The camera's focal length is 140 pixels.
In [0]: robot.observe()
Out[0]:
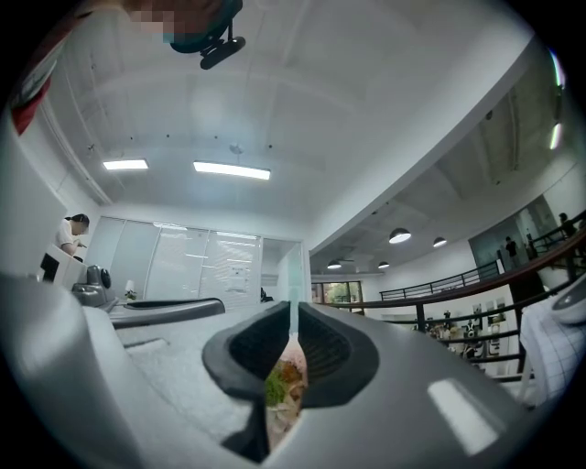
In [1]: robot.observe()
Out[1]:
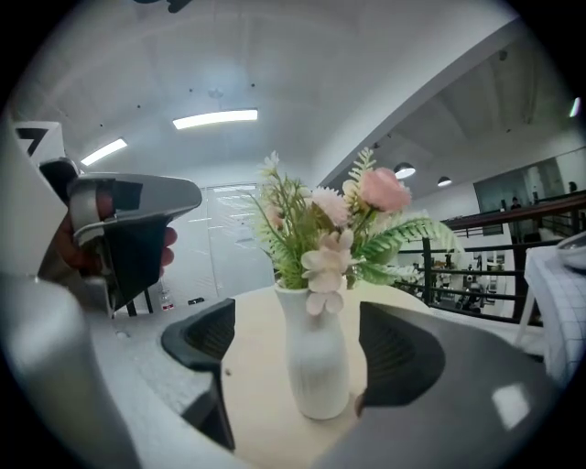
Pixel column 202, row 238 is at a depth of two hundred thirty-seven centimetres.
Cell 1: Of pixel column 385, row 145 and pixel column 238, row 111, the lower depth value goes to pixel column 238, row 111.
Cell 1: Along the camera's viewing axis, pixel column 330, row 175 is two hundred forty centimetres out.
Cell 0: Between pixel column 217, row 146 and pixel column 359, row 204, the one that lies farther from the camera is pixel column 217, row 146.
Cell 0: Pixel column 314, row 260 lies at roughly six hundred five centimetres from the camera.
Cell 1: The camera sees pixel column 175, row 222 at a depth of two hundred twenty-five centimetres.
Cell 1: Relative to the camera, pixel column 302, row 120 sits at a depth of two hundred forty-nine centimetres.
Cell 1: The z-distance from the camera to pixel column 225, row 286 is two hundred forty-five centimetres.
